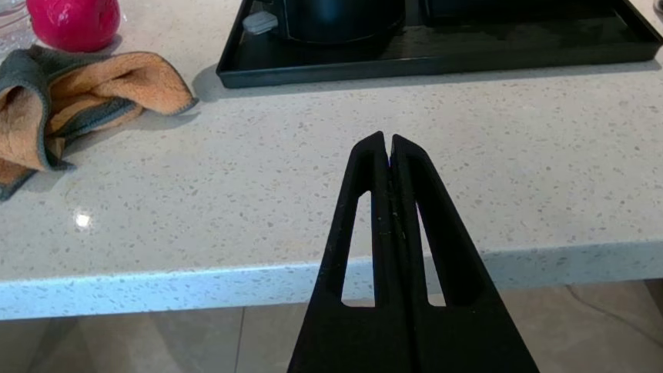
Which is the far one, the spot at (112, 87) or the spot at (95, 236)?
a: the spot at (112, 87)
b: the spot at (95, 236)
a
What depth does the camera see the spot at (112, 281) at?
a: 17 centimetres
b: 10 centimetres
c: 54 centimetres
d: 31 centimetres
d
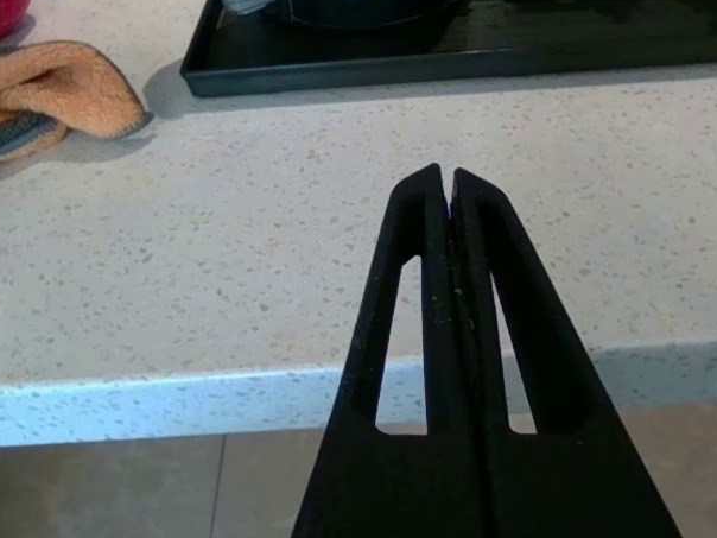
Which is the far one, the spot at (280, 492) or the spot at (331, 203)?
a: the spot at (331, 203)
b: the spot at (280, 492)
b
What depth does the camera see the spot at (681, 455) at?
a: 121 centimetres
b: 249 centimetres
a
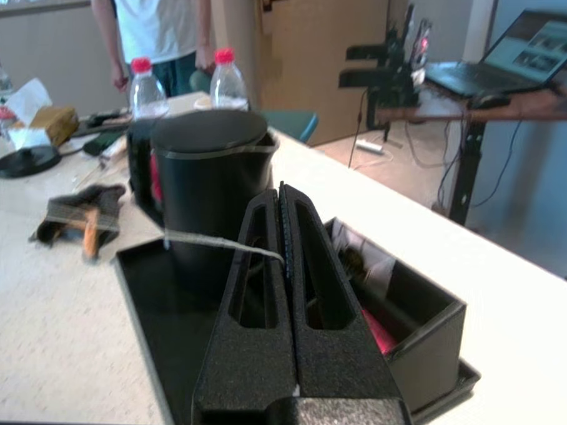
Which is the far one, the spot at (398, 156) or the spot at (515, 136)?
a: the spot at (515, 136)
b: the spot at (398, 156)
b
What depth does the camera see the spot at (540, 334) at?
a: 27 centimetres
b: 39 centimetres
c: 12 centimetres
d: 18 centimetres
b
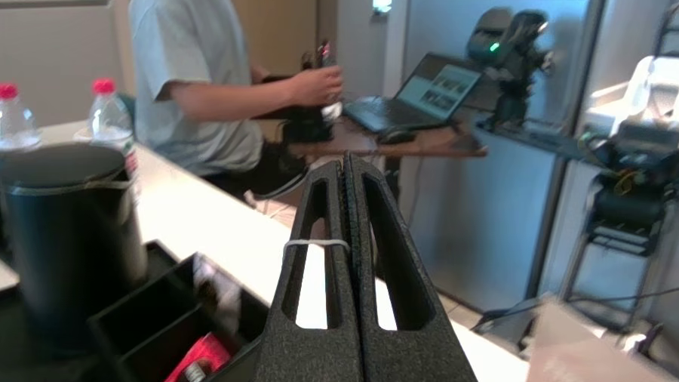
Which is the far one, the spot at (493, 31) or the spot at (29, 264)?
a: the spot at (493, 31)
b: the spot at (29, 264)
a
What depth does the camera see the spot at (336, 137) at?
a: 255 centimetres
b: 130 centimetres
b
